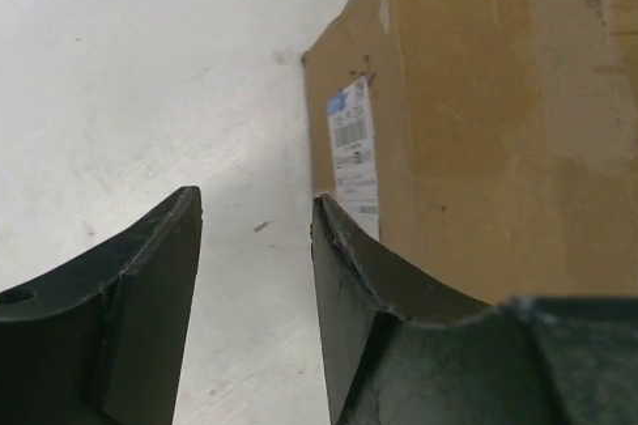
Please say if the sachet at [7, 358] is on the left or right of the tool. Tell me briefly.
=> I can't spot any sachet.
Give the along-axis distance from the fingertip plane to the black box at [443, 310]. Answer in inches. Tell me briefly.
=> This photo doesn't show any black box.
